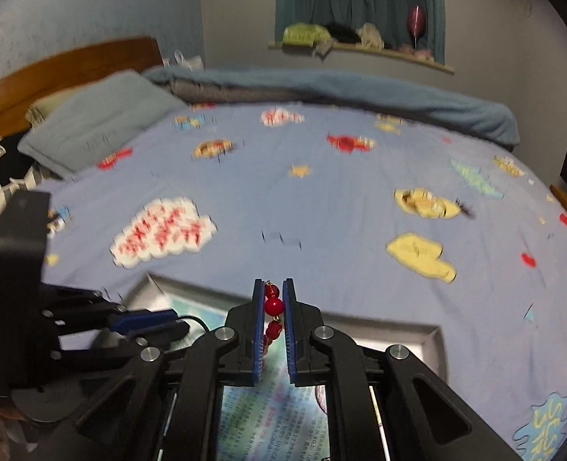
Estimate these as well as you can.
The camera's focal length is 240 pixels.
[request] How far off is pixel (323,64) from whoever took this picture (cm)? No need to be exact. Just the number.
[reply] 167
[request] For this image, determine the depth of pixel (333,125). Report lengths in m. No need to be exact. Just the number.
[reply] 0.68
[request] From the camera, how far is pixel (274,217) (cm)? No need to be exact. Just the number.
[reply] 34
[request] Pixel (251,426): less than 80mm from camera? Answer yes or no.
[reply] No
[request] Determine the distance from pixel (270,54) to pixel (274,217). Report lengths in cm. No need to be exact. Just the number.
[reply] 205
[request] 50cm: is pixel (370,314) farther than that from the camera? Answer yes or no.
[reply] No
